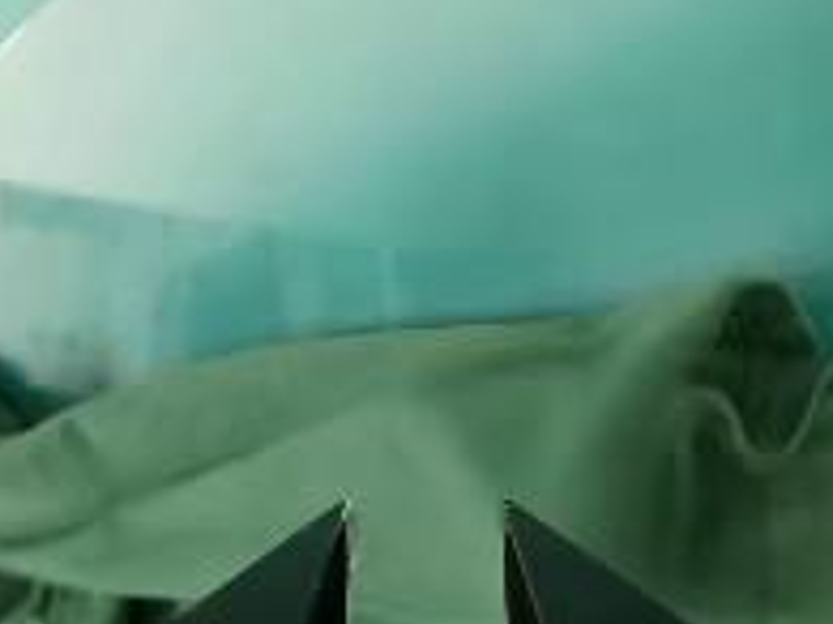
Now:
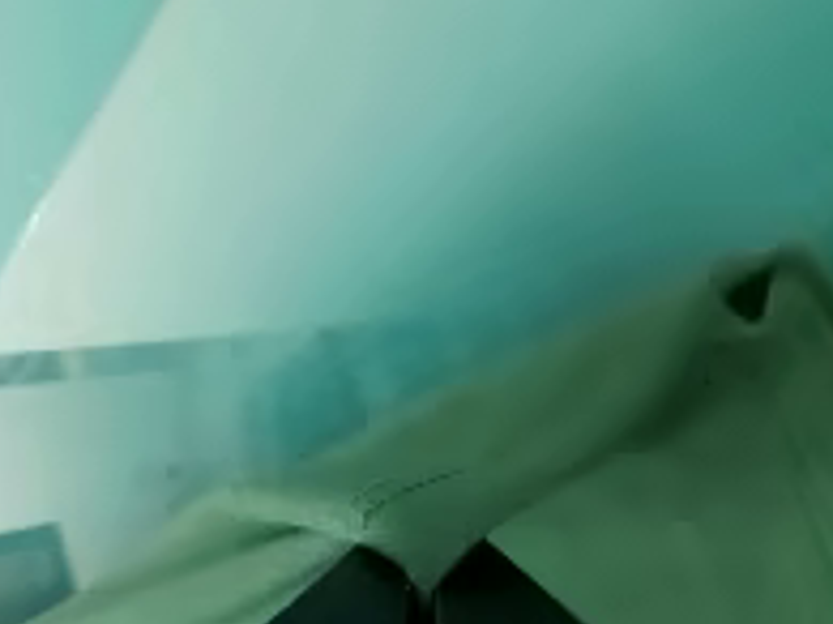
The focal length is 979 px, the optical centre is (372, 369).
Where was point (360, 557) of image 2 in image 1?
on the gripper
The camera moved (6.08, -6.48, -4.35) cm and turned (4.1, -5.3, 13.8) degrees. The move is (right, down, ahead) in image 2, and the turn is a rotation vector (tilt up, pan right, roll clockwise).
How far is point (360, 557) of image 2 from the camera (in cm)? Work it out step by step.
In image 1: it moves with the camera, so can't triangulate
Depth ≈ 14.2 cm
